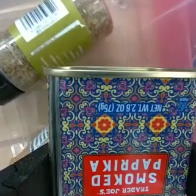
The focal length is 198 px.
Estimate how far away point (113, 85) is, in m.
0.071
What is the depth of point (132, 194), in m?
0.082
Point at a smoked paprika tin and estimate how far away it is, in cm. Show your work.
Position in the image: (124, 146)
Edge pixels: (49, 143), (191, 143)
Size in pixels = 191 - 49 = 142 px
True size: about 5.7 cm
Distance from the camera = focal length * true size / size in pixels = 198 * 5.7 / 142 = 7.9 cm
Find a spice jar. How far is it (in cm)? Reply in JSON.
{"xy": [32, 45], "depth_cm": 13.0}
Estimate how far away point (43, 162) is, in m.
0.078
